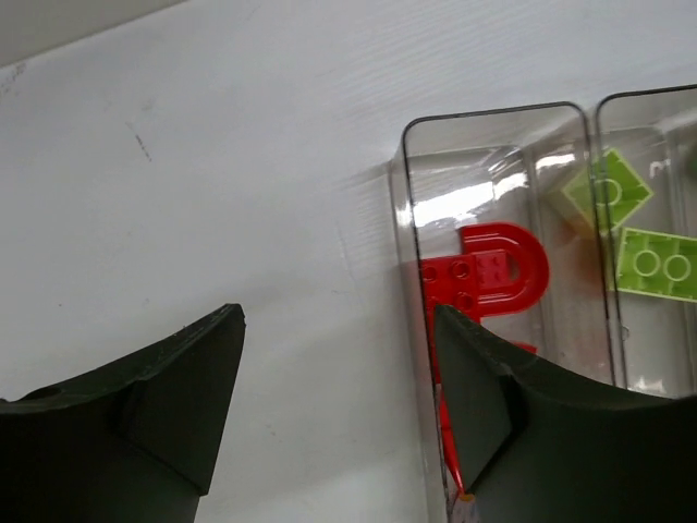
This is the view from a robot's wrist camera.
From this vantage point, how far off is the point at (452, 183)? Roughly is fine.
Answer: 23 cm
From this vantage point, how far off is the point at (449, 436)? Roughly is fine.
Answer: 23 cm
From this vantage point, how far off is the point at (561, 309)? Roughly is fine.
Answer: 23 cm
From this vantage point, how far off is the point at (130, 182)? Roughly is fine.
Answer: 23 cm
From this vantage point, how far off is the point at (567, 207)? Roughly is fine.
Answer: 23 cm
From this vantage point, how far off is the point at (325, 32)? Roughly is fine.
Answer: 23 cm
